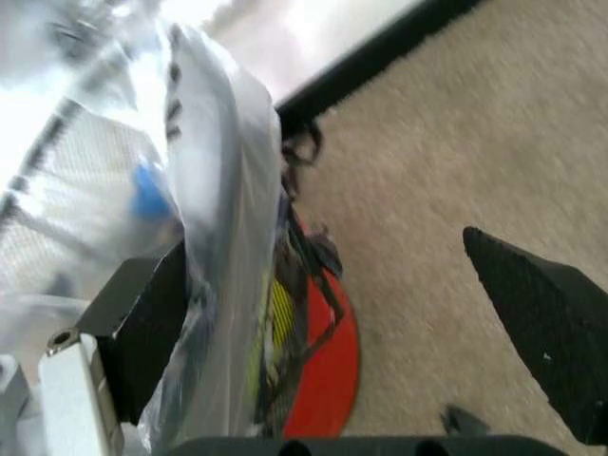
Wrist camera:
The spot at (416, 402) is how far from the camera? The depth is 29.3 centimeters.
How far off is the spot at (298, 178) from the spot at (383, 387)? ~23.9 centimeters
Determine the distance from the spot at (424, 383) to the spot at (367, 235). About 13.9 centimeters apart.
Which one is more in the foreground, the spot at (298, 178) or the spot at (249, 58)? The spot at (249, 58) is in front.
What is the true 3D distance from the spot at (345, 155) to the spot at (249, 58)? 15.7 centimeters
